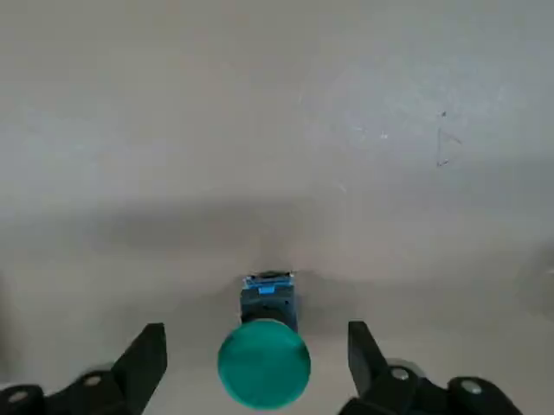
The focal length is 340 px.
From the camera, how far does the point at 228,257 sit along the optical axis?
20.8 cm

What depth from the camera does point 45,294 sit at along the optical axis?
0.217 metres

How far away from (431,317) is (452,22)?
17.3 centimetres

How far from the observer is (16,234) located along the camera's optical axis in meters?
0.213

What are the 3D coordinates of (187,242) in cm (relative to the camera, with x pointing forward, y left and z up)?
(20.8, 5.6, -2.1)

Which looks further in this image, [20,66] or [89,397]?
[20,66]

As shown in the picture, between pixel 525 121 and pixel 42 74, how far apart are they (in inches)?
11.26

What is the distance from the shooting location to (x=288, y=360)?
0.132 m

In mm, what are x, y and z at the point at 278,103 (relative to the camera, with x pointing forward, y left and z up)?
(196, 0, 62)

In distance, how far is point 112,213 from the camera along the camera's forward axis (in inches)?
8.22

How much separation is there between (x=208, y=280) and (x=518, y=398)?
208mm

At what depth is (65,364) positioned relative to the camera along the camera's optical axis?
22.2 cm

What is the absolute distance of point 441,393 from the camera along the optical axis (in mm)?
96

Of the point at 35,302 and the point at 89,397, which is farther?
the point at 35,302

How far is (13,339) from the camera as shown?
22.2 cm

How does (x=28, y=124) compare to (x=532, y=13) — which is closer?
(x=532, y=13)

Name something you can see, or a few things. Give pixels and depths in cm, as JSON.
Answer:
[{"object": "tiny green-capped push button", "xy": [264, 360], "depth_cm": 13.2}]

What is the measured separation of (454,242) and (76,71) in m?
0.250
